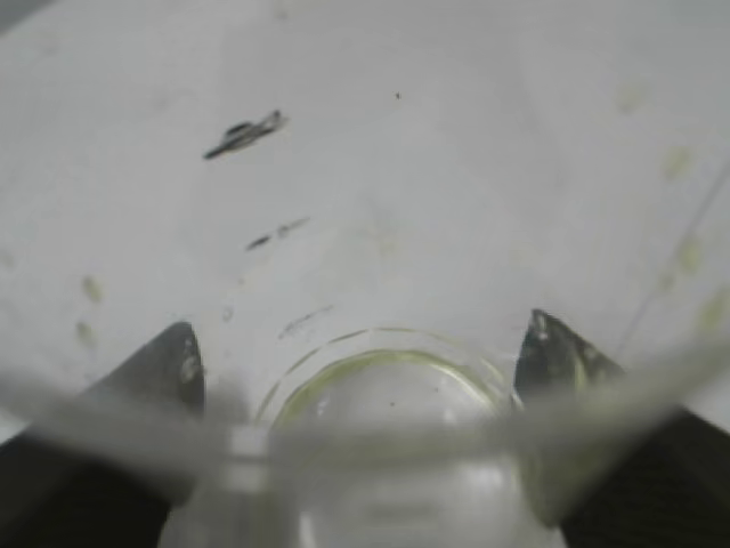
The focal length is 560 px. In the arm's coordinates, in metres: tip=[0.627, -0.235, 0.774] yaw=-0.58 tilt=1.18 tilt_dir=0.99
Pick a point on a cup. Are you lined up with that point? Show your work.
Cup: at (389, 388)
Spot straight below the gripper: (361, 386)
Gap right in the picture ~ 0.006 m
Gap up in the picture ~ 0.000 m
Picture right, in the arm's axes = (cos(yaw), sin(yaw)) = (cos(-0.58), sin(-0.58)) = (0.836, -0.548)
Picture up, in the arm's axes = (-sin(yaw), cos(yaw)) = (0.548, 0.836)
Move = gap right * picture right + gap up * picture up = 0.006 * (0.836, -0.548) + 0.000 * (0.548, 0.836) = (0.005, -0.003) m
Goal = tip + move = (0.627, -0.235) + (0.005, -0.003) = (0.632, -0.238) m
Length of the move = sqrt(0.005**2 + (-0.003)**2) = 0.006 m
Lined up (within 0.02 m)? 0.006 < 0.02, so yes
